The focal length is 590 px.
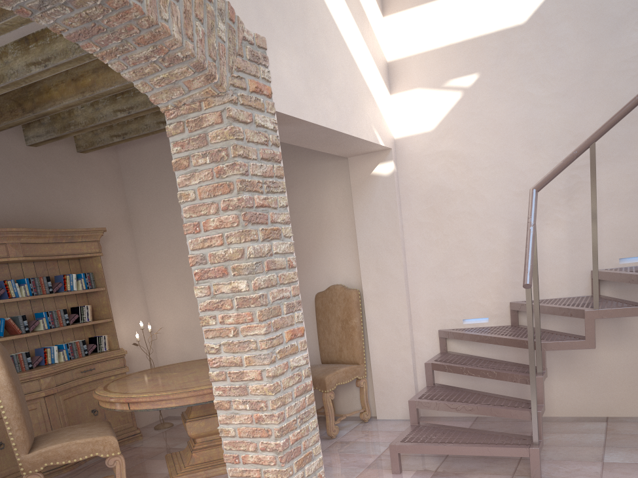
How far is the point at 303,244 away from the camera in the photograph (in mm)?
5525

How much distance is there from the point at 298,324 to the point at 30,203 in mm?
3226

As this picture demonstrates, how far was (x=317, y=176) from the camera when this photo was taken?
5449mm

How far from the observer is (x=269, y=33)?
3.50m

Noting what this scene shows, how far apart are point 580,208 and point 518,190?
46cm

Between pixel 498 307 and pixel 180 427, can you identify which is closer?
pixel 498 307

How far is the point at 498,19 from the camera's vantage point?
477 centimetres

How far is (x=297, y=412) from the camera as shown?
10.4 ft

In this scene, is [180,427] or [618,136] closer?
[618,136]

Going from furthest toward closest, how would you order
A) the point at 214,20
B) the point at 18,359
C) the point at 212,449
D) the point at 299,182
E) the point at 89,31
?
the point at 299,182, the point at 18,359, the point at 212,449, the point at 214,20, the point at 89,31

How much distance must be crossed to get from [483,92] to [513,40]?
37cm

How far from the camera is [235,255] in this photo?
3.05 meters

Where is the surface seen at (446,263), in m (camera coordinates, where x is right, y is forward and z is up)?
(1.04, 4.93, -0.20)

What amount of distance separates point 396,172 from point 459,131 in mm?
565

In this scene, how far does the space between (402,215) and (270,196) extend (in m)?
2.08

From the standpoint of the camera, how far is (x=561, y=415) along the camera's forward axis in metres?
4.50

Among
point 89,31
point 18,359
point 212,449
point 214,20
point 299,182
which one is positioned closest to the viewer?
point 89,31

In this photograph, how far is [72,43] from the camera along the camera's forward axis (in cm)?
373

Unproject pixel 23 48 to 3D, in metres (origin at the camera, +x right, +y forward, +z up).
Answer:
(-1.71, 3.90, 1.05)

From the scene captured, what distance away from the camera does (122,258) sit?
621cm

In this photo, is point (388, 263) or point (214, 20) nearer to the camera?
point (214, 20)

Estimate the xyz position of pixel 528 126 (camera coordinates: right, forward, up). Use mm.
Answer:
(1528, 4661, 792)

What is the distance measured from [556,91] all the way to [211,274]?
292 cm
